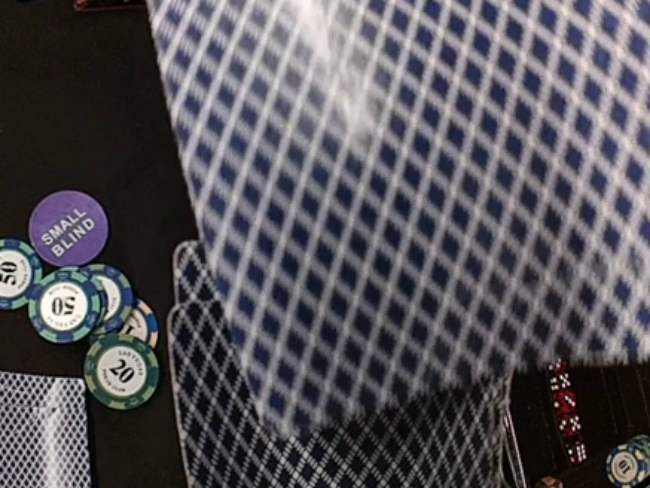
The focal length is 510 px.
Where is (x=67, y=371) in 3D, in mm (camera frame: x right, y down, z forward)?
(-133, 66, 234)

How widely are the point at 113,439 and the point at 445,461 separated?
0.221 m

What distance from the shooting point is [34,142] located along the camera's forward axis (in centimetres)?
26.8

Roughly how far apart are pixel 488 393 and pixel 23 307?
9.83 inches

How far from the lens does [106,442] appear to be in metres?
0.229

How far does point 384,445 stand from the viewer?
6.2 centimetres

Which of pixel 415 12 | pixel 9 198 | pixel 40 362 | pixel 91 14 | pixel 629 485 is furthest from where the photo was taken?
pixel 629 485

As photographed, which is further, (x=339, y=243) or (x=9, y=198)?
(x=9, y=198)

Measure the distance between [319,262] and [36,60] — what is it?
0.325 metres

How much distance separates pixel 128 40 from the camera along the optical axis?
32.3 centimetres

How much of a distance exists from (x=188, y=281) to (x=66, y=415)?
0.688ft

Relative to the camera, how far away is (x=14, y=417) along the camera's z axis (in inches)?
8.35

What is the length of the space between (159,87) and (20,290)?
16.4 centimetres

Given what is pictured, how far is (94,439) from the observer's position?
8.95 inches

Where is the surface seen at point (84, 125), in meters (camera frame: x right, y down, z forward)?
(-0.151, -0.072, 0.286)

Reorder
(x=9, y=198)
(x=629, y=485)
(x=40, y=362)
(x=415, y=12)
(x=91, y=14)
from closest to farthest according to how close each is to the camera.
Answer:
(x=415, y=12), (x=40, y=362), (x=9, y=198), (x=91, y=14), (x=629, y=485)

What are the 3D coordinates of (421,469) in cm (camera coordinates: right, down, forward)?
(1.3, 3.0, 6.2)

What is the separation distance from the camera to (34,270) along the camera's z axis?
0.243 m

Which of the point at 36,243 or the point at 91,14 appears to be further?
the point at 91,14

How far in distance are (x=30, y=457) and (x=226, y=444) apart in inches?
8.58

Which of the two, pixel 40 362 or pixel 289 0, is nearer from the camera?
pixel 289 0

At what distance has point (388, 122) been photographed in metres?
0.052

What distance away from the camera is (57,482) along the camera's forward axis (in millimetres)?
209
